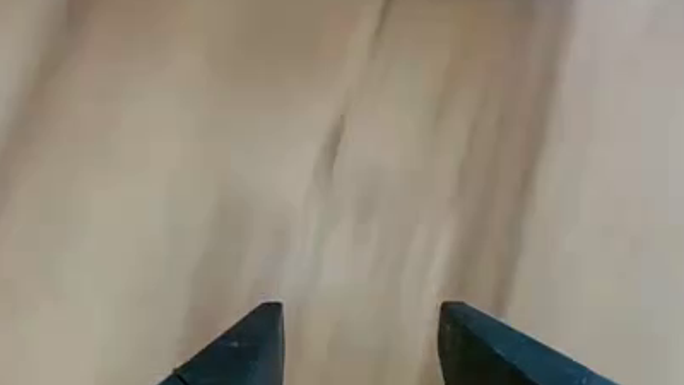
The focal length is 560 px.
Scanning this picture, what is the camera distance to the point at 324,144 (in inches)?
6.24

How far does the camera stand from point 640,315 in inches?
6.20

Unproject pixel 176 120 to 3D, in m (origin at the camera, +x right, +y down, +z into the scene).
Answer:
(-0.046, -0.020, 0.154)

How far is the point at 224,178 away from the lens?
152mm

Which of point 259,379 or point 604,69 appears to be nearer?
point 259,379

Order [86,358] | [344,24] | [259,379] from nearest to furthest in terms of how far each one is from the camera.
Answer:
[259,379] < [86,358] < [344,24]

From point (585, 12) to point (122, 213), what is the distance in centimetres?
15.4

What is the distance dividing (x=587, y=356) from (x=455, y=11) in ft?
0.357

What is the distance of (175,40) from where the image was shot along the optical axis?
0.161 meters

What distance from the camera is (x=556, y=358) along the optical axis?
0.080 m

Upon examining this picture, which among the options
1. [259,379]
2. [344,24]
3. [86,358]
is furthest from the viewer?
[344,24]

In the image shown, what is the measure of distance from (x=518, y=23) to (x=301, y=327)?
0.377 ft

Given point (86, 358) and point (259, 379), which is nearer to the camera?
point (259, 379)

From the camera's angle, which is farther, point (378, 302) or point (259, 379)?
point (378, 302)

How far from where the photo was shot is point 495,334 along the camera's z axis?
0.290 feet

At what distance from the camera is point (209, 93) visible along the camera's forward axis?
6.22 inches

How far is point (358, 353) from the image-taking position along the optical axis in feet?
0.473

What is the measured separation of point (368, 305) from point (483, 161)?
0.177 feet

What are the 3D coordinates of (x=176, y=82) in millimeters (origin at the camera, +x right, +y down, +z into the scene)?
(-47, -31, 157)

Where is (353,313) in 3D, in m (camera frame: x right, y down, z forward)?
(0.003, 0.033, 0.147)

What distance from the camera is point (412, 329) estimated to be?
0.485ft
